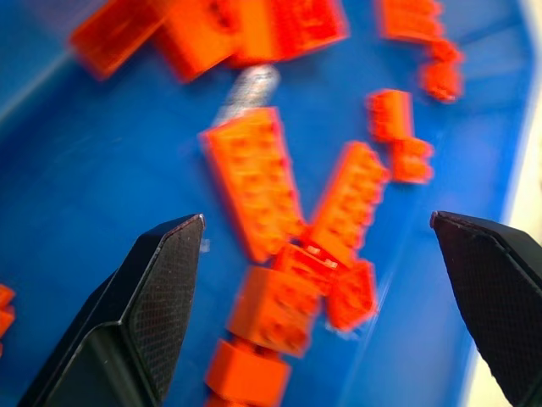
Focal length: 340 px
Quick one: depth of the pale blurred cylinder at (248, 89)?
Answer: Approximately 14.5 cm.
camera-to-spot at pixel (203, 200) minus camera-to-spot at pixel (494, 223)?
Answer: Close to 5.3 cm.
Which one's nearer, the spot at pixel (265, 125) or the spot at pixel (371, 163)?
Answer: The spot at pixel (265, 125), I think.
Which of the spot at pixel (215, 70) or the spot at pixel (192, 254) is the shorter distance from the camera?
Answer: The spot at pixel (192, 254).
